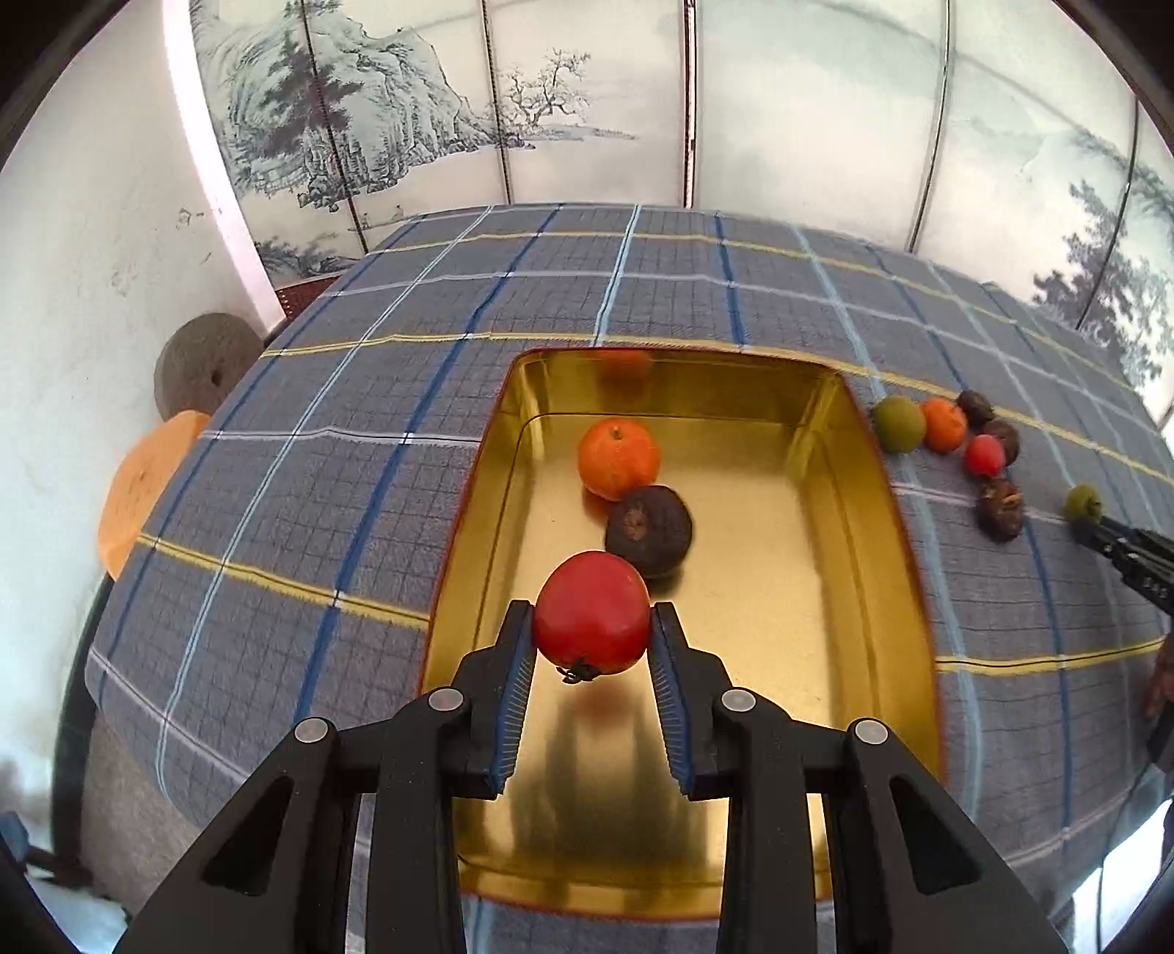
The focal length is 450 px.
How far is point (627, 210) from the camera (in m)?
0.492
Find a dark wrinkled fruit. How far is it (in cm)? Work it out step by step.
Location: (648, 530)
Opposite edges: (616, 502), (686, 556)
Size in the image = sqrt((686 - 616)^2 + (556 - 502)^2) = 88 px
Physical size: about 3.8 cm
Depth = focal length * physical size / size in the image = 450 * 3.8 / 88 = 19.4 cm
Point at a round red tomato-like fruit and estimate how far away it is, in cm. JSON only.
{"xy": [591, 622], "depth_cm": 10.1}
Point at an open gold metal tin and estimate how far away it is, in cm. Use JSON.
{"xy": [866, 514], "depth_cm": 18.0}
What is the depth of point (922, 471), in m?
0.225
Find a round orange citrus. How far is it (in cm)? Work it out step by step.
Location: (618, 457)
Opposite edges: (579, 476), (653, 438)
Size in the image = sqrt((653 - 579)^2 + (476 - 438)^2) = 83 px
Physical size: about 3.9 cm
Depth = focal length * physical size / size in the image = 450 * 3.9 / 83 = 21.1 cm
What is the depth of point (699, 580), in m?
0.196
